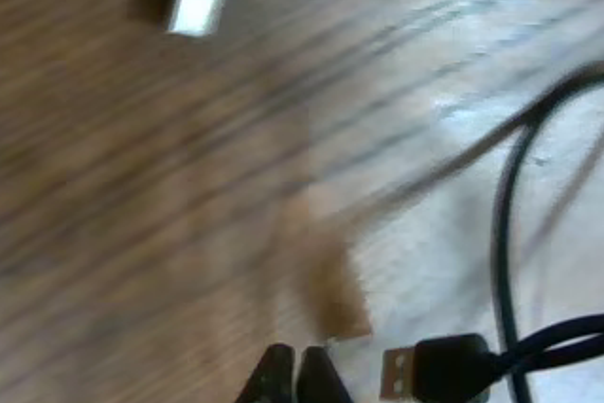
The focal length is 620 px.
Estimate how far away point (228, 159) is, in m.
0.117
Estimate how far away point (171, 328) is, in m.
0.123
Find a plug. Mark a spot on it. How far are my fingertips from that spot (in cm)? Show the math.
Where the fingertips would meet: pixel (303, 377), depth ≈ 9.5 cm
Plug: pixel (432, 373), depth ≈ 15.5 cm
Ahead = object depth − fingertip depth = 15.5 − 9.5 = 6.0 cm
Right of the fingertips ≈ 3.2 cm
Down from the fingertips ≈ 2.0 cm
Distance = √(ahead² + right² + down²) = √(6.0² + 3.2² + 2.0²) = 7.1 cm
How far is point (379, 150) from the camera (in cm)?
13.4
